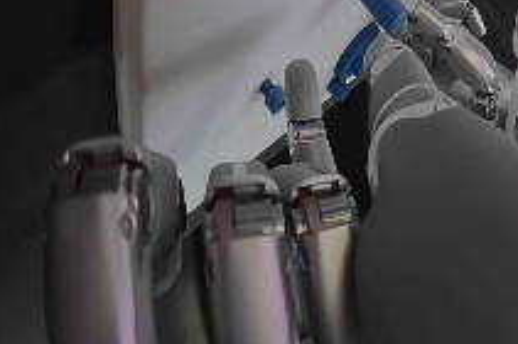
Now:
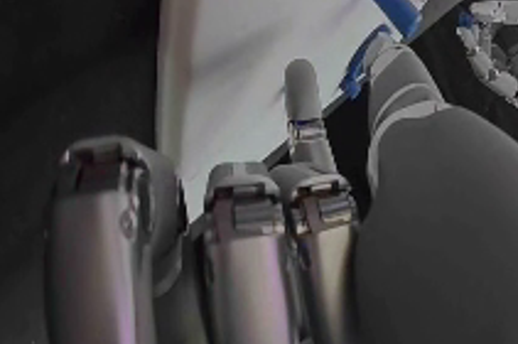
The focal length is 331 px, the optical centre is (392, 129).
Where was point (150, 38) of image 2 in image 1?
[105, 34]
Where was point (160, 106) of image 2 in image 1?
[121, 109]
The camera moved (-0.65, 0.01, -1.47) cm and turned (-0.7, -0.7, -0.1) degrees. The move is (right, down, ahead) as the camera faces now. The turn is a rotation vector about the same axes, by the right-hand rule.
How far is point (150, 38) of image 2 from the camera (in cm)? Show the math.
Match in image 1: (105, 34)
Lens distortion: too large to triangulate
Estimated depth ~ 9.7 cm
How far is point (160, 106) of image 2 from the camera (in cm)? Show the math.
Match in image 1: (121, 109)
Lens distortion: too large to triangulate
Estimated depth ~ 11.7 cm
